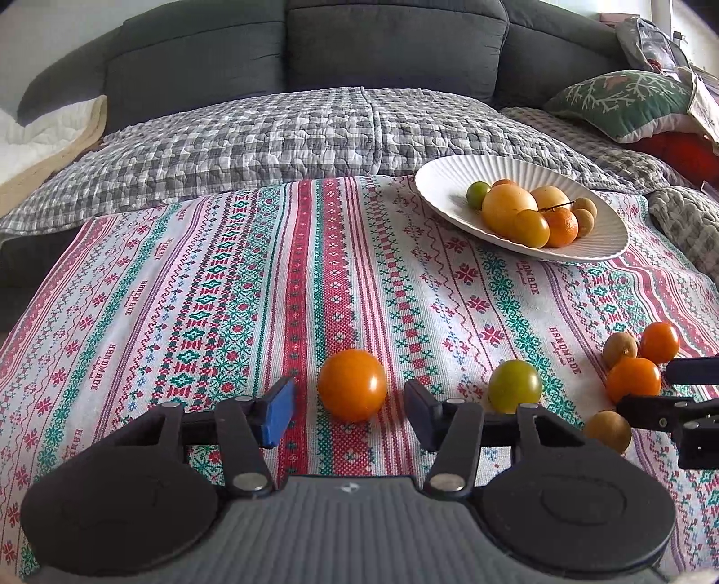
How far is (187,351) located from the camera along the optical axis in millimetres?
189

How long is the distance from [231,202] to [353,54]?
0.63m

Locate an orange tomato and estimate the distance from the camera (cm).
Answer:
[353, 385], 14.3 cm

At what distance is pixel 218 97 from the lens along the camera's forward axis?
0.69 metres

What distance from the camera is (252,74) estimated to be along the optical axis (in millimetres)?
680

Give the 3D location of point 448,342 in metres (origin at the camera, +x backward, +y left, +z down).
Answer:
(-0.182, -0.055, 0.020)

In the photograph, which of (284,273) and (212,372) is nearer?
(212,372)

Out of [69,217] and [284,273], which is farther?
[69,217]

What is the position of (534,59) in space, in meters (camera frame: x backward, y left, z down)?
(-0.613, -0.500, -0.673)

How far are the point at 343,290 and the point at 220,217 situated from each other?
0.18 m

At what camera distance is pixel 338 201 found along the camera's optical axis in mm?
317

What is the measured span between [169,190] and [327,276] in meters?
0.27

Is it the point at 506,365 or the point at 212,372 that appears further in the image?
the point at 212,372

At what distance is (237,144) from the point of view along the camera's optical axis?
1.137ft

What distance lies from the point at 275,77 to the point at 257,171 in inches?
22.74

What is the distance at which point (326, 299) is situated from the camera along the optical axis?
0.21 meters

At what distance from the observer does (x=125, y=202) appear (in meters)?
0.35

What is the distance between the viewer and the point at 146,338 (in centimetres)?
19.5
